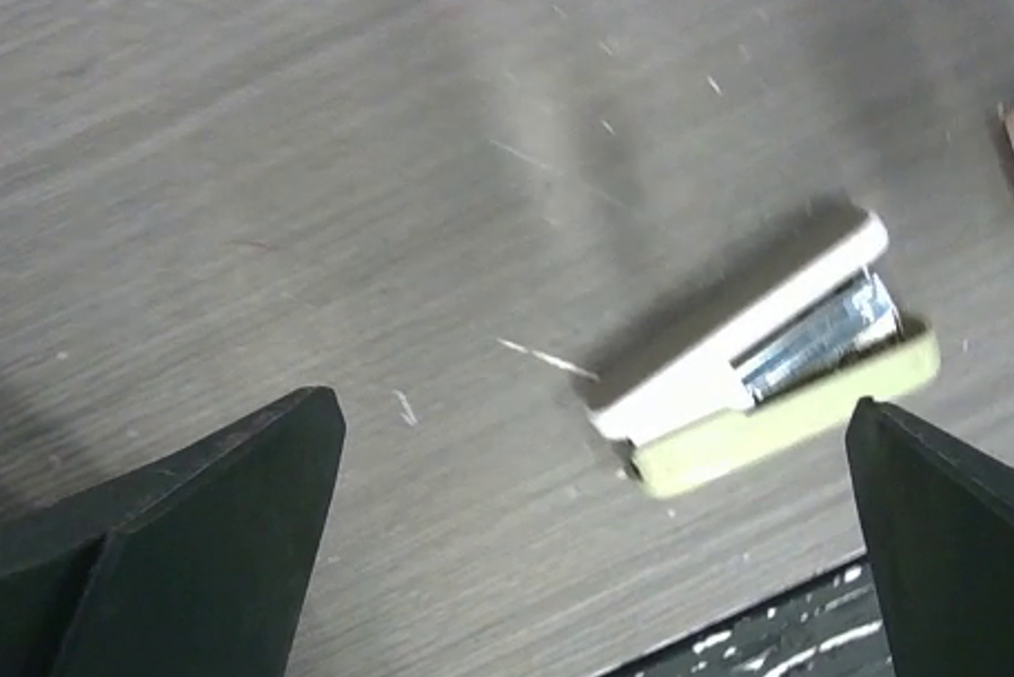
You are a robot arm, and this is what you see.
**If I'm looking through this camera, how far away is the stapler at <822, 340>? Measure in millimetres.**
Depth: 262 millimetres.

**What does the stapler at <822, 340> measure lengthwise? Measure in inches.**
Best guess, 3.7 inches.

